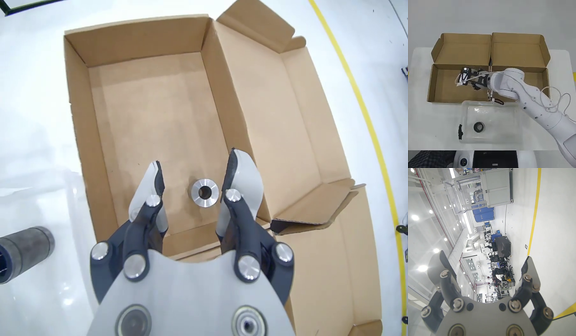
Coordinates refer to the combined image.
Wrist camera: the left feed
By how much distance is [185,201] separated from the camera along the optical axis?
250 millimetres

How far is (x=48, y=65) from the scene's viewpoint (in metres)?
0.24

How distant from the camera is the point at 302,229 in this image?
179 millimetres

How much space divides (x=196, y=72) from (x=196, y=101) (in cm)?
5.7

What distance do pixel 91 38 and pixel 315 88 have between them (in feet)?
1.40

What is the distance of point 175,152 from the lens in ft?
0.84

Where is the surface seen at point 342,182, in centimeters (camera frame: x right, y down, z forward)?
(28.9, 4.0, 28.8)

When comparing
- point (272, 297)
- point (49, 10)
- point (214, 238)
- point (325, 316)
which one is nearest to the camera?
point (272, 297)

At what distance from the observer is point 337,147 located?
0.31 m

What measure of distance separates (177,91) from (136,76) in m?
0.07

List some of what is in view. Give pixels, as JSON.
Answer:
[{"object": "silver metal ring", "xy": [204, 193]}]

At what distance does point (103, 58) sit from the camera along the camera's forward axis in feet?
0.79

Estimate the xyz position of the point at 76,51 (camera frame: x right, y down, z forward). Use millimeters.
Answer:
(-182, -168, 214)

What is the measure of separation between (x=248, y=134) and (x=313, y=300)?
0.901 ft

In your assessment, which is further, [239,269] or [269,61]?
[269,61]

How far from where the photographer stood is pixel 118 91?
25.3 cm

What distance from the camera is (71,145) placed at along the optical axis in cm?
23.6

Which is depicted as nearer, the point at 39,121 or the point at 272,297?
the point at 272,297
